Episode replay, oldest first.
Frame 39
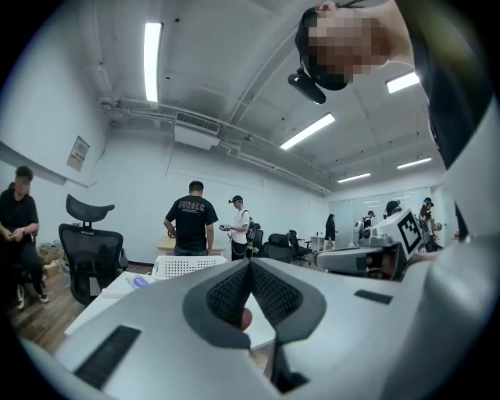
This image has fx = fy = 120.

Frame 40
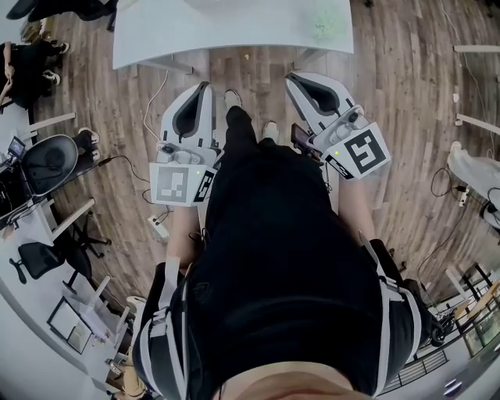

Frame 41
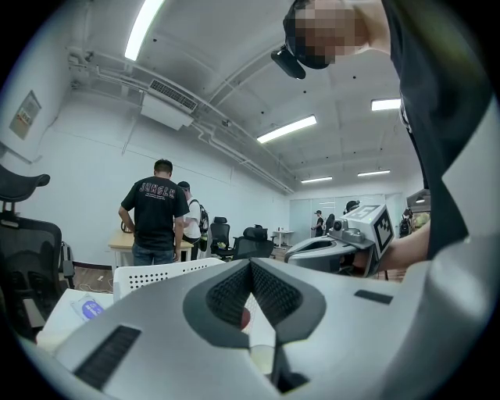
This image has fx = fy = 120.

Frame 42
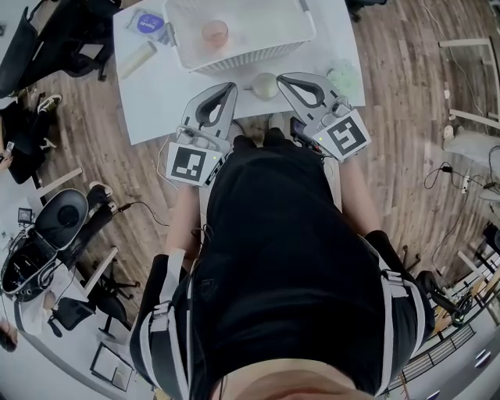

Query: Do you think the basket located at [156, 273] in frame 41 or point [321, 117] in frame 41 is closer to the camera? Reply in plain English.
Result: The basket located at [156, 273] in frame 41 sits closer.
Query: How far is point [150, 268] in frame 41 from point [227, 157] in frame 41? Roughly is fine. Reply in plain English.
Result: I get 3.6 m.
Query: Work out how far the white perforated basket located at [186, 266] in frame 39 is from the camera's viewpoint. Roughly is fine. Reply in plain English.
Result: That's 0.6 m.
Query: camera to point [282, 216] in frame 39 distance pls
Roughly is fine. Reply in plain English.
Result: 4.0 m, roughly.
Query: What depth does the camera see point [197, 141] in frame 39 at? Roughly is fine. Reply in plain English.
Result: I'd estimate 2.4 m.
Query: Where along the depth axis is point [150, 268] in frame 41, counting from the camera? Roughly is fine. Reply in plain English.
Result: Roughly 0.3 m from the viewpoint.
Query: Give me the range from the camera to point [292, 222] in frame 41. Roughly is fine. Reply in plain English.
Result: 5.9 m.
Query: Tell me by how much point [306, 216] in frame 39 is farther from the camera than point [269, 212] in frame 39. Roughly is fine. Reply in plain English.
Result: Estimated 1.0 m.
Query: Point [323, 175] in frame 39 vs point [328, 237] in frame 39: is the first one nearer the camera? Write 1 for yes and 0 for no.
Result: 0
